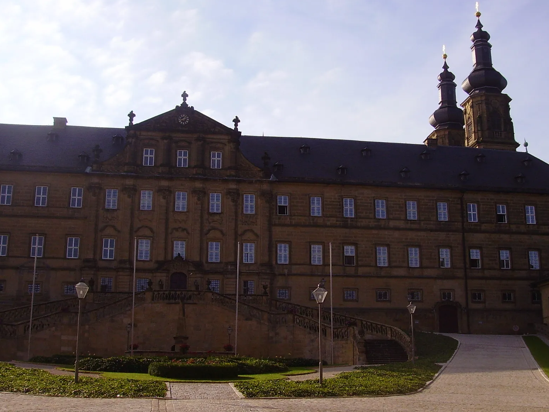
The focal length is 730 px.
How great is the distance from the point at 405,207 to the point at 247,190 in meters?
12.4

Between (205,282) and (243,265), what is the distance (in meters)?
3.04

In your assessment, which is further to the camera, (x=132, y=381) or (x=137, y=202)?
(x=137, y=202)

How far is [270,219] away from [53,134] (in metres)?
17.7

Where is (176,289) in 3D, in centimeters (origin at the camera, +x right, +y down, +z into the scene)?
(-606, 518, 4507)

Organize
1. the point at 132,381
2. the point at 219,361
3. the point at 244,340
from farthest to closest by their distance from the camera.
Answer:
the point at 244,340, the point at 219,361, the point at 132,381

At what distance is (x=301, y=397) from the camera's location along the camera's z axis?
24228mm

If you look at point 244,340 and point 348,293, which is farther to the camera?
point 348,293

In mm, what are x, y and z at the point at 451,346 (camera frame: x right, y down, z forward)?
(10614, 8395, 43161)

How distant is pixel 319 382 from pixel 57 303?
76.3 feet

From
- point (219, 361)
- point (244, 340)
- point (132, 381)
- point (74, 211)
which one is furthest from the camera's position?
point (74, 211)

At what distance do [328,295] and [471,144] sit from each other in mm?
29005

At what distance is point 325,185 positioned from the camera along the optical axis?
5506cm

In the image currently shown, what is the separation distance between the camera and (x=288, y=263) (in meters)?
53.1

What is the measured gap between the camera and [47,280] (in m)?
50.5

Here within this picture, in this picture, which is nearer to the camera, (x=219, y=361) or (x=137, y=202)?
(x=219, y=361)

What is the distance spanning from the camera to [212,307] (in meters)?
44.5

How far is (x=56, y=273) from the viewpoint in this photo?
50668mm

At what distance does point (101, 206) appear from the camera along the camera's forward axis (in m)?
52.0

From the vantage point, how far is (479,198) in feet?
187

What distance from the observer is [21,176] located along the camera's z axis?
52.3 meters

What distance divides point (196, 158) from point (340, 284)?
1408cm

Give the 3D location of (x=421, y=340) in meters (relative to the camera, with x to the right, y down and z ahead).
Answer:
(9.02, 8.27, 44.24)
